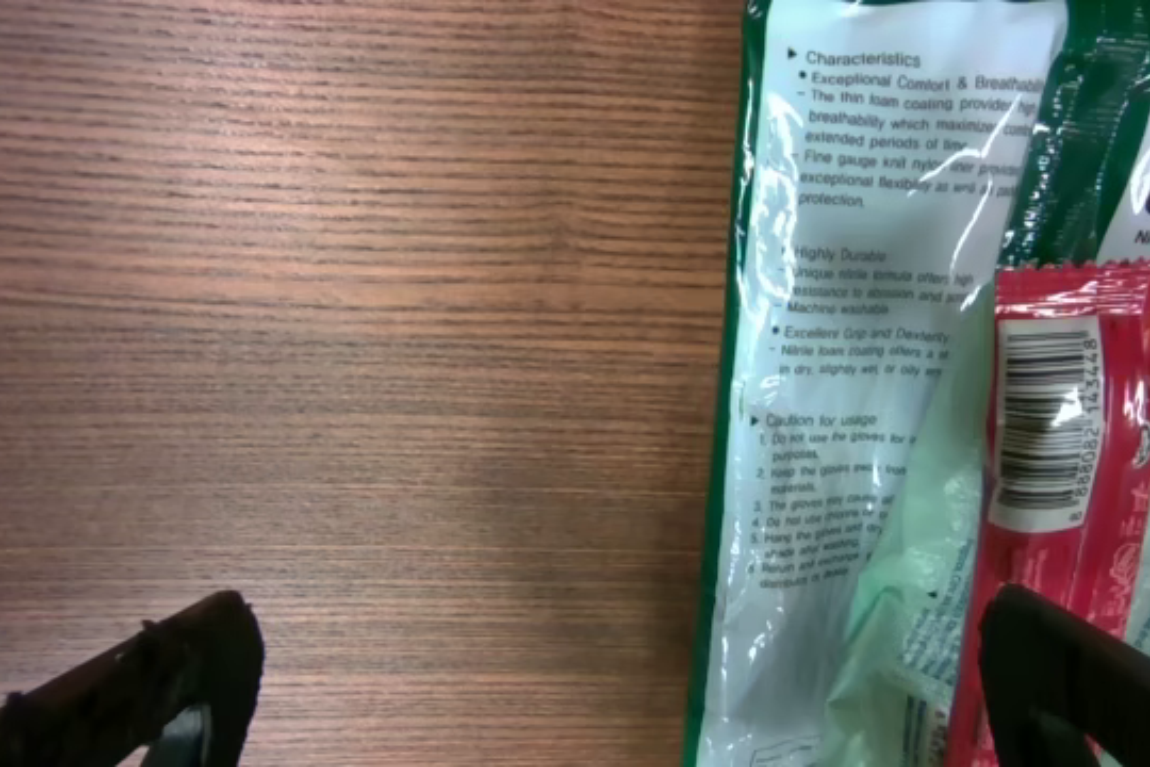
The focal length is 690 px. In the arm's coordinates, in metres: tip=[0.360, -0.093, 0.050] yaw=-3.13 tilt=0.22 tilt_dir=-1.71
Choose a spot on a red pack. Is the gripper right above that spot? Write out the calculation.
Red pack: pixel (1080, 318)
Going straight down, the gripper lands at: (609, 473)
Gap right in the picture ≈ 0.066 m
Gap up in the picture ≈ 0.042 m
Picture right, in the arm's axes = (cos(yaw), sin(yaw)) = (cos(-3.13), sin(-3.13)) = (-1.000, -0.012)
Picture up, in the arm's axes = (-sin(yaw), cos(yaw)) = (0.012, -1.000)
Move = gap right × picture right + gap up × picture up = 0.066 × (-1.000, -0.012) + 0.042 × (0.012, -1.000) = (-0.065, -0.043) m
Target = tip + move = (0.360, -0.093) + (-0.065, -0.043) = (0.295, -0.136) m
Distance to move = √((-0.065)² + (-0.043)²) = 0.078 m
Lined up (within 0.02 m)? 0.078 ≥ 0.02, so no
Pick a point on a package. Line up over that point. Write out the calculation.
Package: pixel (886, 124)
Going straight down, the gripper lands at: (609, 473)
Gap right in the picture ≈ 0.049 m
Gap up in the picture ≈ 0.072 m
Picture right, in the arm's axes = (cos(yaw), sin(yaw)) = (cos(-3.13), sin(-3.13)) = (-1.000, -0.012)
Picture up, in the arm's axes = (-sin(yaw), cos(yaw)) = (0.012, -1.000)
Move = gap right × picture right + gap up × picture up = 0.049 × (-1.000, -0.012) + 0.072 × (0.012, -1.000) = (-0.048, -0.073) m
Target = tip + move = (0.360, -0.093) + (-0.048, -0.073) = (0.312, -0.166) m
Distance to move = √((-0.048)² + (-0.073)²) = 0.087 m
Lined up before moving (within 0.02 m)? 0.087 ≥ 0.02, so no
